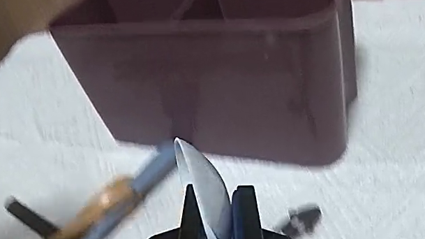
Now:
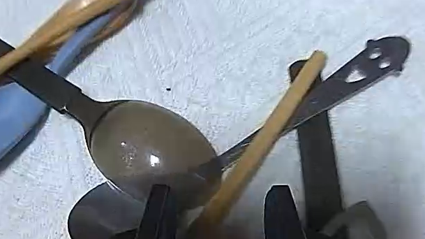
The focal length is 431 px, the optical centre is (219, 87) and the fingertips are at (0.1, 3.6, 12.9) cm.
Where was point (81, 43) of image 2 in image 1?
[105, 226]
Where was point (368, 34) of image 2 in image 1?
[292, 206]
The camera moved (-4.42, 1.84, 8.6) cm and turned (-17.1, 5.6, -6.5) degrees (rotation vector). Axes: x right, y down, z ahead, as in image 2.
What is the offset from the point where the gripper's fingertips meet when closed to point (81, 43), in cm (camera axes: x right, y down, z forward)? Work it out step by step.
Same point in image 1: (105, 226)
Lens distortion: too large to triangulate
Estimated depth ≈ 16.9 cm
Right of the camera ≈ -5.6 cm
Down from the camera ≈ -1.8 cm
From the fingertips = (right, down, depth) - fingertips = (-5.6, -1.8, 16.9) - (0.1, 3.6, 12.9) = (-5.7, -5.4, 4.0) cm
Between the fingers? no
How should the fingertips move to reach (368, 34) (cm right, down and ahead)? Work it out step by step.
Same point in image 1: (292, 206)
Lens distortion: small
With the camera's turn undone = (292, 206) rotated by (17.1, -5.6, 6.5) degrees = (241, 79)
Parallax in x = 241 - 368 = -127 px
Pixels from centre = 241 - 219 = 22 px
Depth = (focal length * move right - pixels from centre * move ahead) / parallax = (431 * (-4.42) - 22 * 8.6) / (-127) = (-1905.02 - 189.2) / (-127) = -2094.22 / (-127) = 16.5 cm
Right of the camera ≈ 6.0 cm
Down from the camera ≈ -2.1 cm
From the fingertips = (right, down, depth) - fingertips = (6.0, -2.1, 16.5) - (0.1, 3.6, 12.9) = (5.9, -5.7, 3.6) cm
Between the fingers? no
